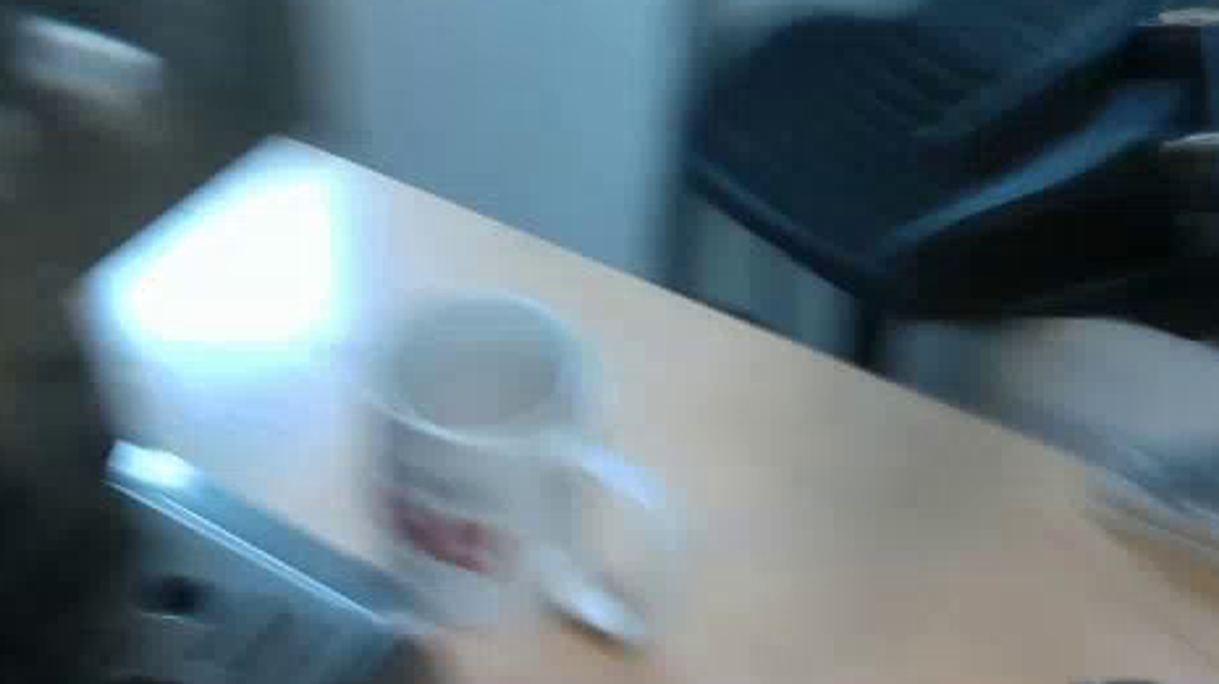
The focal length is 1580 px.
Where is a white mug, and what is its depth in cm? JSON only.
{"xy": [483, 391], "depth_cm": 58.4}
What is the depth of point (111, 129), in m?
0.32
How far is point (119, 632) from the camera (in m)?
0.50
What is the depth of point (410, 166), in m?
1.70
